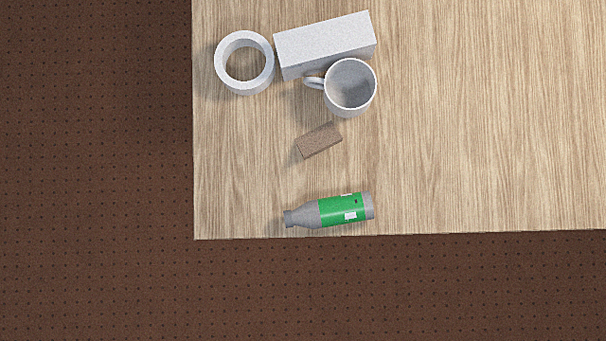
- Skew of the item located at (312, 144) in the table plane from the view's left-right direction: 27°
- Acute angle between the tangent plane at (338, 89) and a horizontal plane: 0°
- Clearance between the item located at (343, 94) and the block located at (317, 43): 0.006 m
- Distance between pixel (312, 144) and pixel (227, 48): 0.224 m
